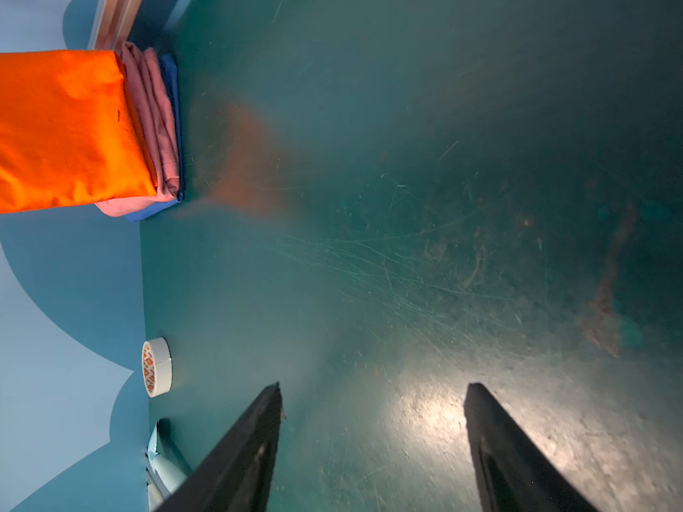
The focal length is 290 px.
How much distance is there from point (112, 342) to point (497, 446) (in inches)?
31.77

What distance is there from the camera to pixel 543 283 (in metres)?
0.127

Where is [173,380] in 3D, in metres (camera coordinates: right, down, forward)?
(-0.288, 0.201, 0.544)

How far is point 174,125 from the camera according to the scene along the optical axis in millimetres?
451

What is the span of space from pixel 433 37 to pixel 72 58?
0.461m

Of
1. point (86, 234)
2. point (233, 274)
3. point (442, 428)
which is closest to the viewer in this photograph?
point (442, 428)

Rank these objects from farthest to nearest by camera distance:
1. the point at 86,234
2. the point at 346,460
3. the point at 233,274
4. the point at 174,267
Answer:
1. the point at 86,234
2. the point at 174,267
3. the point at 233,274
4. the point at 346,460

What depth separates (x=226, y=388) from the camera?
0.387m

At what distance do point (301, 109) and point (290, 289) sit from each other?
149 millimetres

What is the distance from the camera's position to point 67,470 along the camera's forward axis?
64.2 cm

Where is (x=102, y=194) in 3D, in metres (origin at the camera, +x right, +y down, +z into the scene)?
(-0.320, -0.079, 0.417)

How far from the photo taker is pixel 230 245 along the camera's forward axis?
355 millimetres

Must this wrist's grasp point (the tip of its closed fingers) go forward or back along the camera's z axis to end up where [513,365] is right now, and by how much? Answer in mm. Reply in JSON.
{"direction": "forward", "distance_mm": 42}

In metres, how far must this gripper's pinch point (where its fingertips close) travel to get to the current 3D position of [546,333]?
0.093

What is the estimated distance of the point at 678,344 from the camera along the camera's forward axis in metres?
0.097

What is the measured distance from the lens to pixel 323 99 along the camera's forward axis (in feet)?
0.736

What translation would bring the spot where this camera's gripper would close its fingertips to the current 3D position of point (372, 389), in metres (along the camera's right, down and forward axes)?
(0.015, 0.043, 0.111)

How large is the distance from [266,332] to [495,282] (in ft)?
0.770

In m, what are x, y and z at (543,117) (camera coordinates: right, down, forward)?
(0.093, -0.060, 0.121)

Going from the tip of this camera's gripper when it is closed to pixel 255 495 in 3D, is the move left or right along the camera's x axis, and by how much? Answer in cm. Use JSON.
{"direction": "left", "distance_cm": 3.1}

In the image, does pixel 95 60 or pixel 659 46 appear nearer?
pixel 659 46

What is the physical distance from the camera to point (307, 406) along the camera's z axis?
0.264 metres

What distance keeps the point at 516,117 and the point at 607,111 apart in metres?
0.035

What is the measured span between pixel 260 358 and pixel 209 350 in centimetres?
13.6

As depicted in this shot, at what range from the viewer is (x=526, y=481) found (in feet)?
0.195

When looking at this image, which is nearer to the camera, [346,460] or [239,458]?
[239,458]

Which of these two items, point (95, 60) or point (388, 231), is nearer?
point (388, 231)
